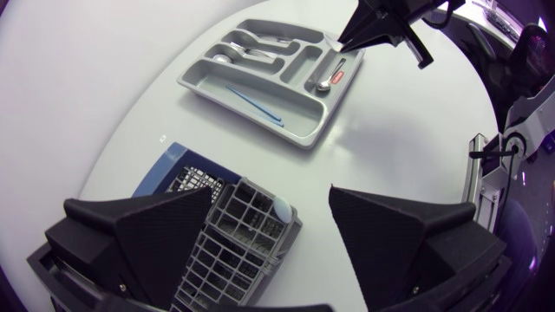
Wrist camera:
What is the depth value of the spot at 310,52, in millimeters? 395 mm
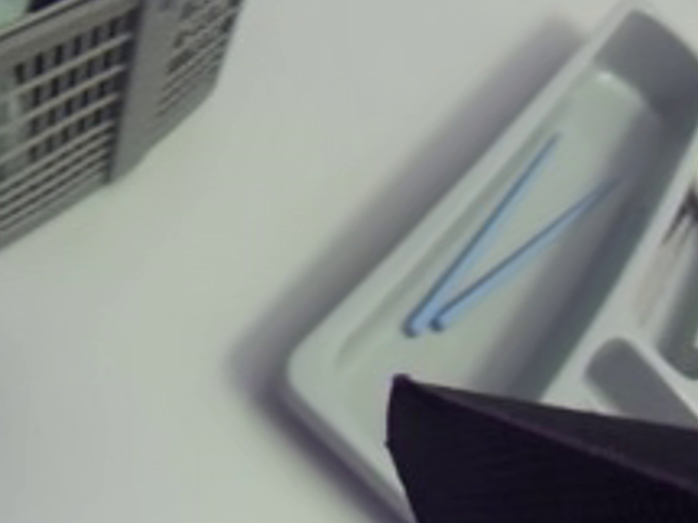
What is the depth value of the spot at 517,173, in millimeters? 394 mm
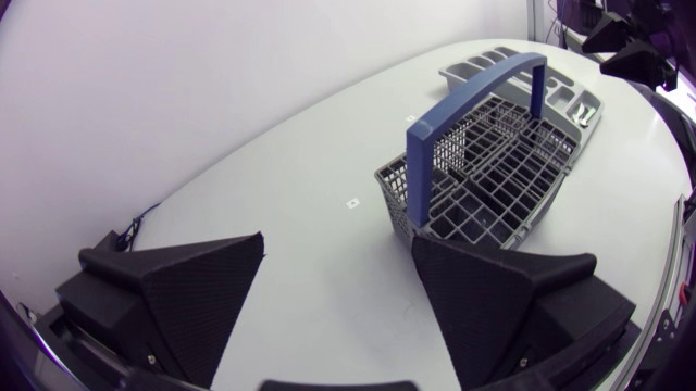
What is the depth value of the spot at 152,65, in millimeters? 414 mm
